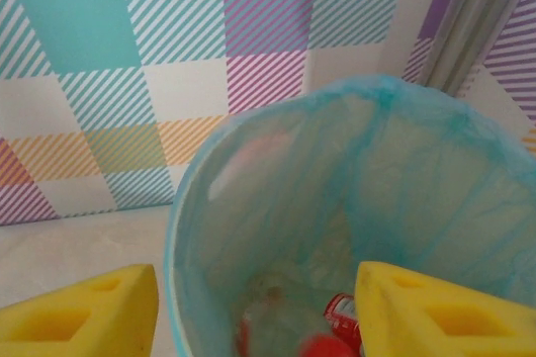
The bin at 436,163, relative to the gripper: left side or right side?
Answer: right
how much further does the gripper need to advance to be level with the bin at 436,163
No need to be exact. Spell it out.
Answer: one hundred seventy-six millimetres
